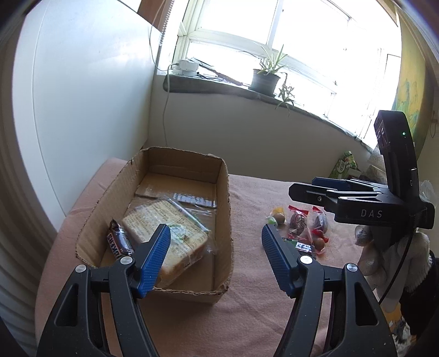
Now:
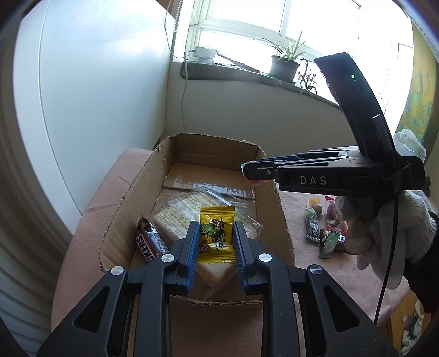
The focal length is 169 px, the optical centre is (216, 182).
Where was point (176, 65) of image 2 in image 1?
[160, 78]
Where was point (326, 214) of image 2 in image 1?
[290, 224]
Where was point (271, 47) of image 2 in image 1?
[254, 59]
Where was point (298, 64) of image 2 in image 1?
[278, 77]
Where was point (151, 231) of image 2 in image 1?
[118, 231]
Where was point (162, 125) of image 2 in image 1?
[145, 135]
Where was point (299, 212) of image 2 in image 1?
[260, 221]
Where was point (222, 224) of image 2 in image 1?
moved
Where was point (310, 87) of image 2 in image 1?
[288, 100]
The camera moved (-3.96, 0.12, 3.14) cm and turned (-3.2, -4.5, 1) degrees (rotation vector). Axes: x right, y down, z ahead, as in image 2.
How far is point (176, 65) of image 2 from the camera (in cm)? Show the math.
In image 1: (160, 78)
Lens distortion: too large to triangulate
Depth by eye: about 56.2 cm
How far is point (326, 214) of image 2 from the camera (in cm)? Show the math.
In image 1: (290, 224)
Lens distortion: too large to triangulate
Depth by eye: about 27.5 cm
